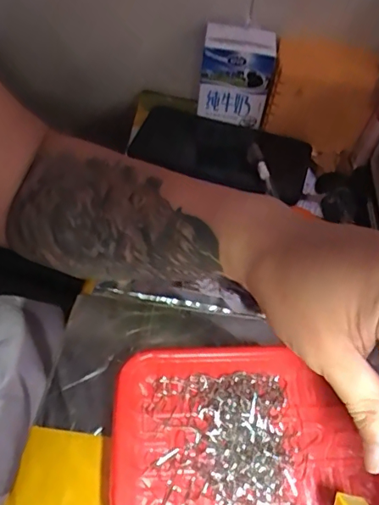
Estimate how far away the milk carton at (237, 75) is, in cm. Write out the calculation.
Edges: (244, 27), (228, 123)
True size: about 9.8 cm
Size in pixels = sqrt((244 - 228)^2 + (123 - 27)^2) = 97 px
Focal length: about 480 px
Depth = focal length * true size / size in pixels = 480 * 9.8 / 97 = 48.5 cm
